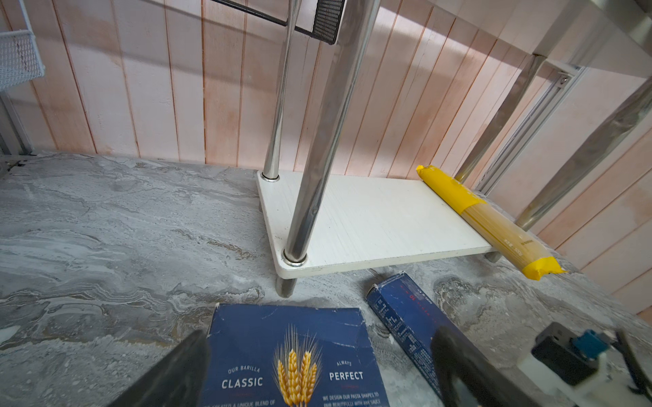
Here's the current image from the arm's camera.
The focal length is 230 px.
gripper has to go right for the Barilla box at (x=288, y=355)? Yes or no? no
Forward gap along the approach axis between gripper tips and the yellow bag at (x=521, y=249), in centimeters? 23.2 centimeters
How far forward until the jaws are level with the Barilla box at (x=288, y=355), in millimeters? 49 millimeters
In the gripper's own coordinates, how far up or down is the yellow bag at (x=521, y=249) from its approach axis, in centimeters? 13.0 centimeters down
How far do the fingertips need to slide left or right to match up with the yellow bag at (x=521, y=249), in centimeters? 31.9 centimeters right
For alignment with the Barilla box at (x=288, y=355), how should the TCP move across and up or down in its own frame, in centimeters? 2.5 centimeters left / 8.9 centimeters down
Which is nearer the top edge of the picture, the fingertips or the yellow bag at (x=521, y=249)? the yellow bag at (x=521, y=249)
